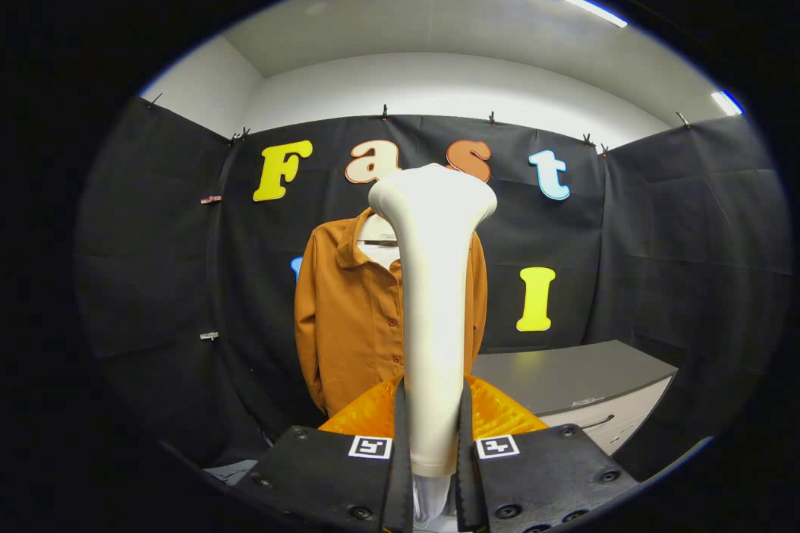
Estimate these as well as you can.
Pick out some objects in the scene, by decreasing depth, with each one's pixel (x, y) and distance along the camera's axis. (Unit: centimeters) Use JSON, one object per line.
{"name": "yellow letter", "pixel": [537, 280], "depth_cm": 96.5}
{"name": "blue letter", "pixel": [548, 167], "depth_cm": 95.0}
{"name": "orange letter", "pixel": [469, 157], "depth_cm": 93.4}
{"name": "yellow letter", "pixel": [384, 160], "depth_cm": 90.2}
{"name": "yellow letter", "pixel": [280, 160], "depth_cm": 86.9}
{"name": "brown shirt", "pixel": [348, 314], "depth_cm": 50.4}
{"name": "gray drawer cabinet", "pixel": [609, 389], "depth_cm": 36.2}

